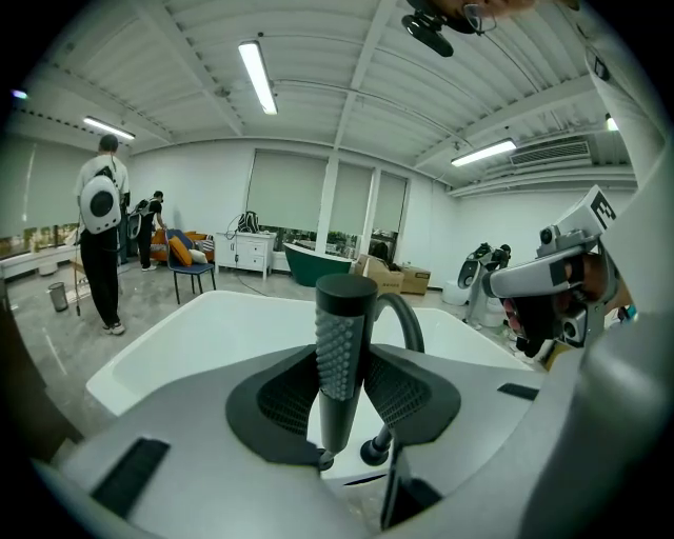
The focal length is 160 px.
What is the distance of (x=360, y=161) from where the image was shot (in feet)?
9.621

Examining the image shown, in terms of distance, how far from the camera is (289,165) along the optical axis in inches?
110.76

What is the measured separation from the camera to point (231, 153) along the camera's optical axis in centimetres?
243.5

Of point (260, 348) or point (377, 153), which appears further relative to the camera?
point (377, 153)

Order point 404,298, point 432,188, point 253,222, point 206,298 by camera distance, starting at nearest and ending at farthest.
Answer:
point 206,298 < point 253,222 < point 404,298 < point 432,188

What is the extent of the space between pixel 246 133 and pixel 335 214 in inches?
94.92

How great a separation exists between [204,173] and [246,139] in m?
1.106

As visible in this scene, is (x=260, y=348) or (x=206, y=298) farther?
(x=260, y=348)

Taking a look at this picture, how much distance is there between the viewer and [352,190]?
10.360 ft

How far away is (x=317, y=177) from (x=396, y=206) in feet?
6.090

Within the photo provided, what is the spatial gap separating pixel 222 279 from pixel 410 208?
3912mm

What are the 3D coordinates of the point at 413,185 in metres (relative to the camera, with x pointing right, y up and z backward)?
(1.679, 1.860, -3.183)

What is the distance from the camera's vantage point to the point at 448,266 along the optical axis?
369.4 centimetres

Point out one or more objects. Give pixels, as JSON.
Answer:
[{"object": "small black round fitting", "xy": [374, 450]}]

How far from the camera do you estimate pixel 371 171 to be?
123.05 inches

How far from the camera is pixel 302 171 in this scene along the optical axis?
2887 millimetres

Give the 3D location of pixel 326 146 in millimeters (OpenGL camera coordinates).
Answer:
(-246, 2452, -2763)

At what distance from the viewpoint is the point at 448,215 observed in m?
3.430
